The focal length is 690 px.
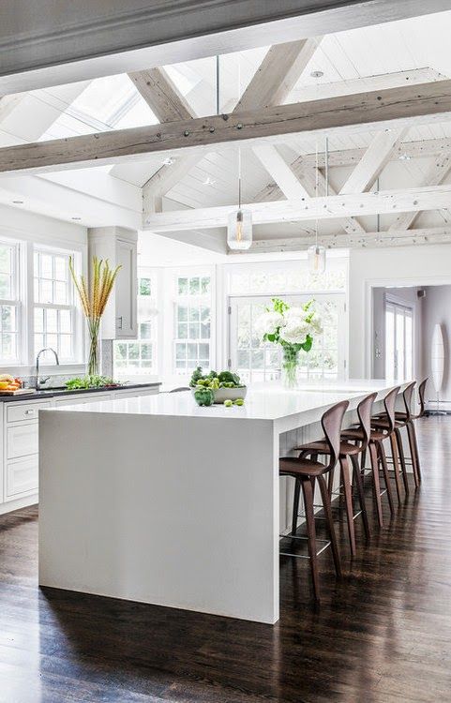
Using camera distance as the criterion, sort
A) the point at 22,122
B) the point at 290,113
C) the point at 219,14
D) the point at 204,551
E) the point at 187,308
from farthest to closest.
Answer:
the point at 187,308 > the point at 22,122 > the point at 290,113 > the point at 204,551 > the point at 219,14

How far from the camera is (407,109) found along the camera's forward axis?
11.7ft

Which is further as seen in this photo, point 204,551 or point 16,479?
point 16,479

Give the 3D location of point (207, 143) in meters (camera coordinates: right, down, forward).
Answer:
(-0.11, -1.23, 4.07)

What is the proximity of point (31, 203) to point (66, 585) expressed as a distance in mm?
3733

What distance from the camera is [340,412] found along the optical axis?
360 centimetres

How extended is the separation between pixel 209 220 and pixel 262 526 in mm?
5057

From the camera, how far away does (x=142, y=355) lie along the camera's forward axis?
416 inches

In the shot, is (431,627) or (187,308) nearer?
(431,627)

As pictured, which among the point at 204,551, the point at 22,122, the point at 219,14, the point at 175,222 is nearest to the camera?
the point at 219,14

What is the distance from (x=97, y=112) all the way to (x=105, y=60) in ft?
14.0

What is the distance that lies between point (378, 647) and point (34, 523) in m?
2.86

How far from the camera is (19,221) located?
20.8ft

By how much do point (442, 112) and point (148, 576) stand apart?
275cm

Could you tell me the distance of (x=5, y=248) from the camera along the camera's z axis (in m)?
6.38

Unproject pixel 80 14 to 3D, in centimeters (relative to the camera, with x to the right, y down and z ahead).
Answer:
(-48, -111, 225)

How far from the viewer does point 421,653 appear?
105 inches

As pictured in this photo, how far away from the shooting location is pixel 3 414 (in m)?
5.14

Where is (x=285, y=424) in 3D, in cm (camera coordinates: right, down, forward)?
(28, 34, 321)

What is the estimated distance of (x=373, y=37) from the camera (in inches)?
230

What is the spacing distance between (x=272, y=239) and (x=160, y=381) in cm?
273

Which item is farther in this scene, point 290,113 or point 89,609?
point 290,113

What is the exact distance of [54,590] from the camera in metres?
3.46
